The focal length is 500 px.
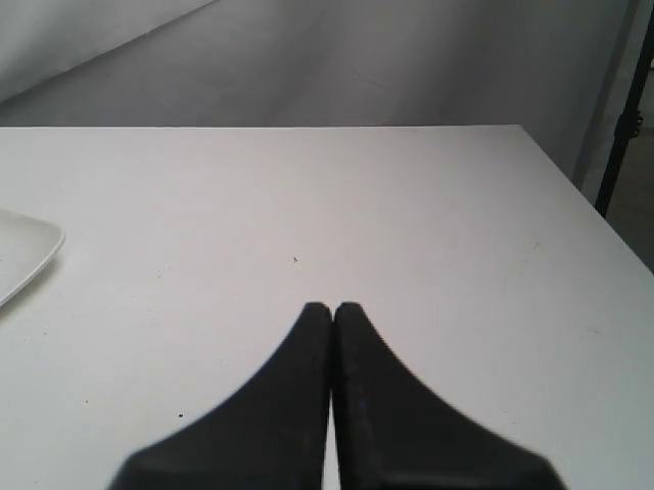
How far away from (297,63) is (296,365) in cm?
84.5

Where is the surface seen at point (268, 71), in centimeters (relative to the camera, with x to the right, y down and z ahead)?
(-10.0, -26.7, 87.9)

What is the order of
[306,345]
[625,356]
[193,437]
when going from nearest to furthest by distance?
1. [193,437]
2. [306,345]
3. [625,356]

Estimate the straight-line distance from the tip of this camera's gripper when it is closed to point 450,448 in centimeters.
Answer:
6.3

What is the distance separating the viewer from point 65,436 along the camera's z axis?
0.966 feet

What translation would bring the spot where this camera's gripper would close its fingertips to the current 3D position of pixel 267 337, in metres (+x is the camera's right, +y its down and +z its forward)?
(-0.044, 0.047, 0.242)

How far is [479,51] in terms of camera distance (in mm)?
860

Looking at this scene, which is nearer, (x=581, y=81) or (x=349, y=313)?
(x=349, y=313)

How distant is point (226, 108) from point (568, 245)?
64.4 centimetres

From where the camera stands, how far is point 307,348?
9.2 cm

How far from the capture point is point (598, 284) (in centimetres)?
42.0

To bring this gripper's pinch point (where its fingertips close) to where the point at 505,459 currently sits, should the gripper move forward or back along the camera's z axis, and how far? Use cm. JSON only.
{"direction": "back", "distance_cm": 6.4}

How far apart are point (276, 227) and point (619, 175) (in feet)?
2.438

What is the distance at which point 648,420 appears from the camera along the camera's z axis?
1.024 feet

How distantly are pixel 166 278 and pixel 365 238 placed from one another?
179 millimetres

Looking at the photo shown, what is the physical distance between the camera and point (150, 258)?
1.430 feet

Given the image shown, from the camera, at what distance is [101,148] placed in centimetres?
61.2

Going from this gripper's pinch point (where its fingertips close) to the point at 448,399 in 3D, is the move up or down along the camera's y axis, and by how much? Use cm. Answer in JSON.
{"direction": "down", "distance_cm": 7.7}

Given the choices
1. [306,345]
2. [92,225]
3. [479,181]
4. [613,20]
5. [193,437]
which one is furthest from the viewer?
[613,20]

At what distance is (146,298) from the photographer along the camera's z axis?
1.289 ft

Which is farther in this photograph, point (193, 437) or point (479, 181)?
point (479, 181)

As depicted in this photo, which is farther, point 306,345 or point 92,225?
point 92,225

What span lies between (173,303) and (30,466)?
0.457 feet

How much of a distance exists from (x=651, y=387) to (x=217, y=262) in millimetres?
331

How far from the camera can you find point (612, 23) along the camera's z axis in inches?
32.65

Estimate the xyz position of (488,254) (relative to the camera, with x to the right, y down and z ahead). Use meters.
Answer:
(0.145, 0.026, 0.450)

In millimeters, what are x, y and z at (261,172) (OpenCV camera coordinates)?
(-74, -60, 572)
